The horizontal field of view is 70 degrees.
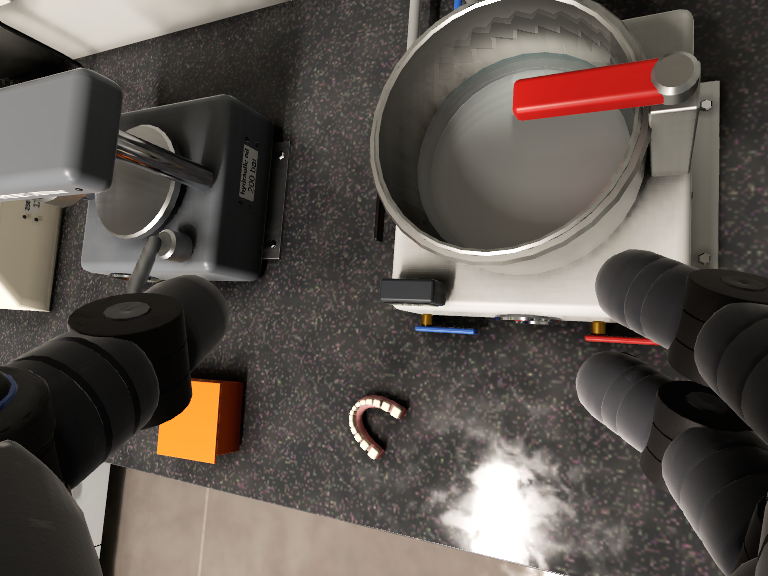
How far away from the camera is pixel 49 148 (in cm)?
44.7

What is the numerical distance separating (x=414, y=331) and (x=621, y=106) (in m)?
0.307

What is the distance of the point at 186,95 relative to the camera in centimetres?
74.8

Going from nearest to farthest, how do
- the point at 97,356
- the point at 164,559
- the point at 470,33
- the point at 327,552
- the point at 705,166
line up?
the point at 97,356 → the point at 470,33 → the point at 705,166 → the point at 327,552 → the point at 164,559

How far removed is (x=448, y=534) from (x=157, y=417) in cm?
45.2

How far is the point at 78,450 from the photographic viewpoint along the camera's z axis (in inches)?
3.81

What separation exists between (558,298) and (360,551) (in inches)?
50.62

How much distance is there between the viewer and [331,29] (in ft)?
2.127

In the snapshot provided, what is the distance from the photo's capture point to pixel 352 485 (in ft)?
1.848

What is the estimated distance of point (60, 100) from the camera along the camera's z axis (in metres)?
0.448

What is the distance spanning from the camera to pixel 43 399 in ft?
0.295

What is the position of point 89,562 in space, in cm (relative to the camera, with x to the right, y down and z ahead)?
(-3.7, 3.5, 6.9)

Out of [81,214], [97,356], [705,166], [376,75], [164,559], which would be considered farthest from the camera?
[164,559]

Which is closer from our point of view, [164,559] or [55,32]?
[55,32]

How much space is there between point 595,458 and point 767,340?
406mm

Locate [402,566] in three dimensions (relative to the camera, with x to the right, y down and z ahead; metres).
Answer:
(0.048, 0.728, 1.421)

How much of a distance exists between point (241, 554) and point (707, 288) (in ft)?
5.937

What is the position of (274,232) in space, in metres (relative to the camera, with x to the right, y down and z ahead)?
(-0.130, -0.066, 0.645)

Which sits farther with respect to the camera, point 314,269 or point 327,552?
point 327,552

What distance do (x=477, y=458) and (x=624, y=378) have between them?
1.281 ft

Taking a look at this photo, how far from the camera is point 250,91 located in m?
0.695

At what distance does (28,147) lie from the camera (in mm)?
461

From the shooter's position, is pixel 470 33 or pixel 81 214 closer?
pixel 470 33
